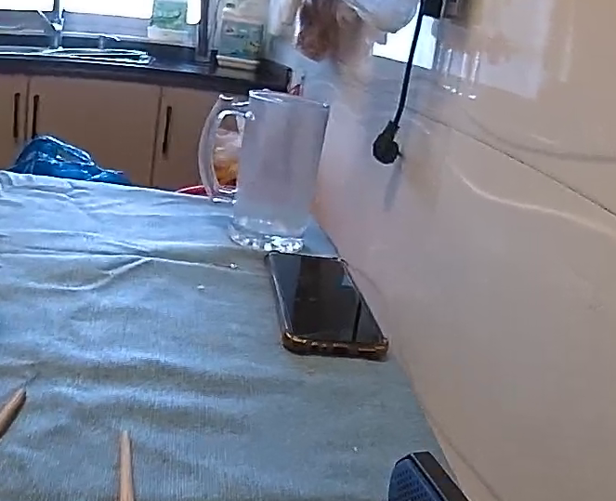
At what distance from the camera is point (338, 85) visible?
1.095 m

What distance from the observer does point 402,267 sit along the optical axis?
29.10 inches

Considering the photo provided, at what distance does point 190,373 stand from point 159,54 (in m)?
1.780

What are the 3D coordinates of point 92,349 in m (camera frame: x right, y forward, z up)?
(-0.135, 0.338, -0.063)

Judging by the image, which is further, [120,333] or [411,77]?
[411,77]

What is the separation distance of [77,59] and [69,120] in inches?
6.82

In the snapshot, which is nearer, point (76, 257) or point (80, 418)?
point (80, 418)

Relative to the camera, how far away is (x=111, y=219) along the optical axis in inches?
21.83

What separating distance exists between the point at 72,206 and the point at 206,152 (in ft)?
0.501

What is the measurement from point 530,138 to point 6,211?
20.20 inches

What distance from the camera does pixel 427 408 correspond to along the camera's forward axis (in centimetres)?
61.7

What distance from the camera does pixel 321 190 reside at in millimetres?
1147

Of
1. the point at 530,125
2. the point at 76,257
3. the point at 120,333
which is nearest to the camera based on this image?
the point at 120,333

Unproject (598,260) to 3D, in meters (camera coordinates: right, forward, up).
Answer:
(0.226, 0.399, -0.004)

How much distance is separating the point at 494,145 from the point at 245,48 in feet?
4.849

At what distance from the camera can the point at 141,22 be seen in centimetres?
196.8

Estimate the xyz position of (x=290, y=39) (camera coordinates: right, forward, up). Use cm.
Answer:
(-2.8, 157.5, 60.6)

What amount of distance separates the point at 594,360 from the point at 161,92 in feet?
4.432

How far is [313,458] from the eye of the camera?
29.9cm

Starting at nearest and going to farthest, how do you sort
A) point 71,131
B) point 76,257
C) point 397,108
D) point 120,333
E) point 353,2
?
point 120,333 → point 76,257 → point 353,2 → point 397,108 → point 71,131

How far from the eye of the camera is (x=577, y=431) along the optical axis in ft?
1.267

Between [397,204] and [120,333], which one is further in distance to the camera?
[397,204]

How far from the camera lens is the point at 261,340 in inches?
15.98
